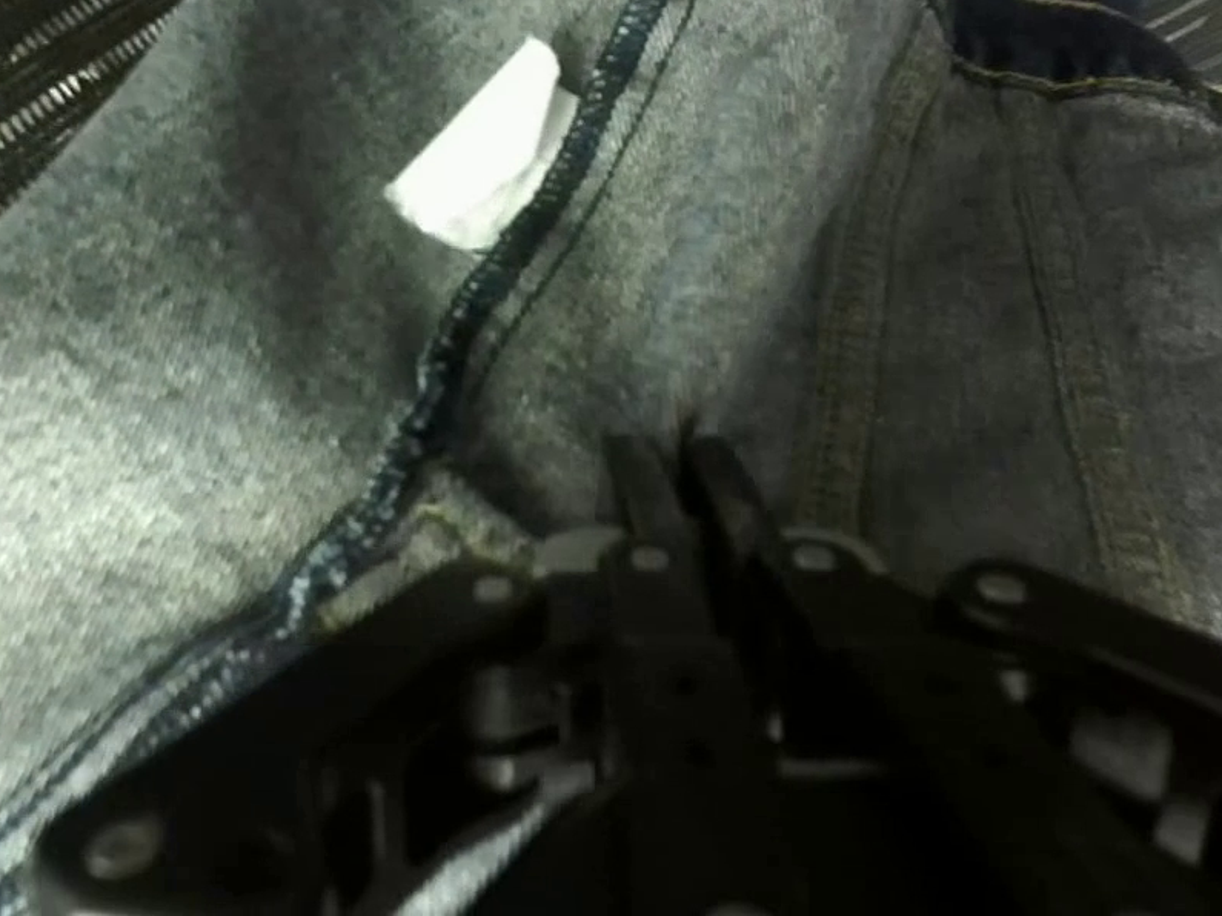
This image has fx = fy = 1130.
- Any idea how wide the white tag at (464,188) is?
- 1.8 cm
